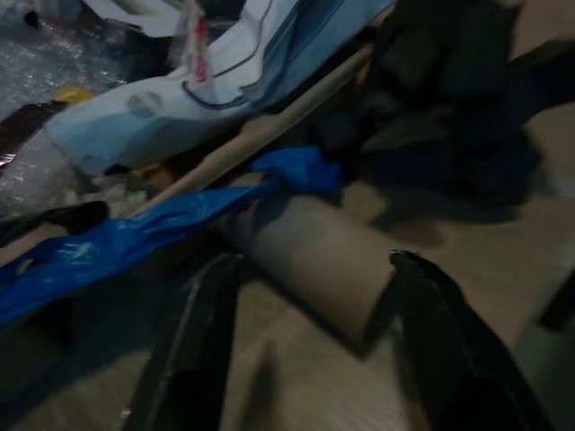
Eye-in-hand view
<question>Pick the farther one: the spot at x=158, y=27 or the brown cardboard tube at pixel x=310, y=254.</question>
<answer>The spot at x=158, y=27</answer>
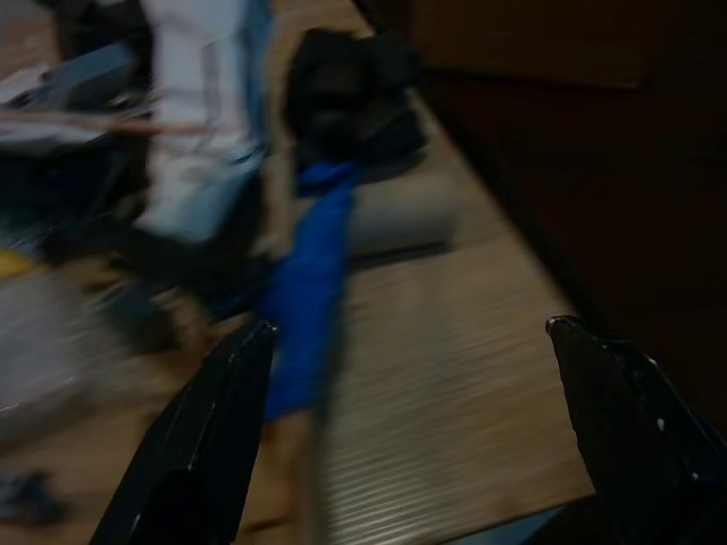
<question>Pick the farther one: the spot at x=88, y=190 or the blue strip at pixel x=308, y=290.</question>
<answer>The spot at x=88, y=190</answer>
